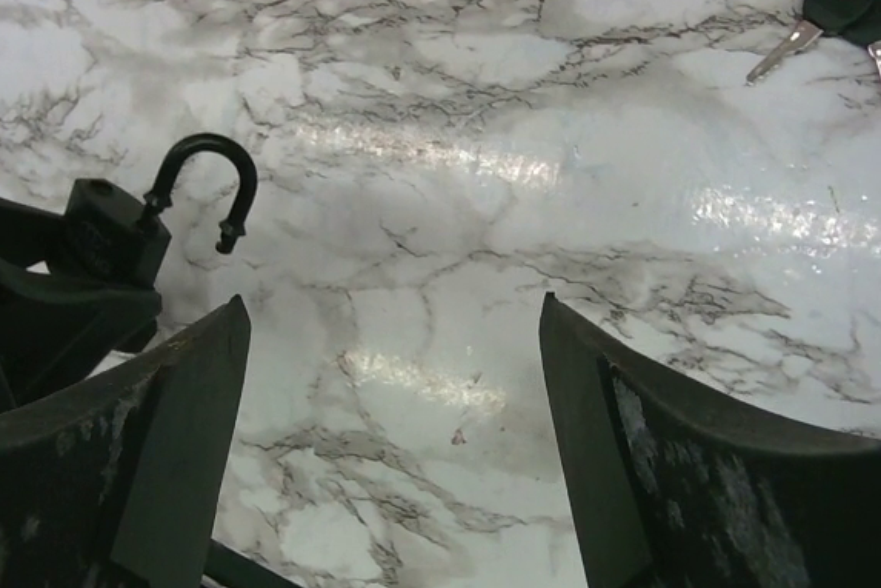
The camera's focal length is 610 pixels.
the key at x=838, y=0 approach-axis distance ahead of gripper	139 millimeters
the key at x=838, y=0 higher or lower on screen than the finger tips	higher
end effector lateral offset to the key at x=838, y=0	right 172 millimeters
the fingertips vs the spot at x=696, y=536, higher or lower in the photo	higher
